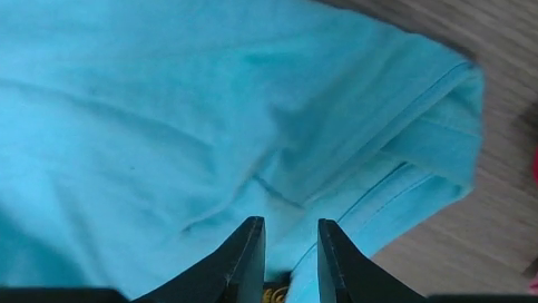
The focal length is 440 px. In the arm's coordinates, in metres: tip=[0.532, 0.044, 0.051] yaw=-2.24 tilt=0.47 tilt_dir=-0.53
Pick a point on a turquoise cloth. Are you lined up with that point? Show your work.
Turquoise cloth: pixel (137, 100)
Spot straight below the gripper: (293, 197)
Offset right in the image ≈ -0.059 m
Offset up in the image ≈ 0.035 m
Image right, in the arm's axes = (cos(yaw), sin(yaw)) = (cos(-2.24), sin(-2.24)) = (-0.620, -0.784)
Image up, in the arm's axes = (-sin(yaw), cos(yaw)) = (0.784, -0.620)
Move = offset right × image right + offset up × image up = -0.059 × (-0.620, -0.784) + 0.035 × (0.784, -0.620) = (0.064, 0.025) m
New position = tip + move = (0.532, 0.044) + (0.064, 0.025) = (0.596, 0.069) m
Distance to move = √(0.064² + 0.025²) = 0.069 m
Lined up (within 0.02 m)? 0.069 ≥ 0.02, so no
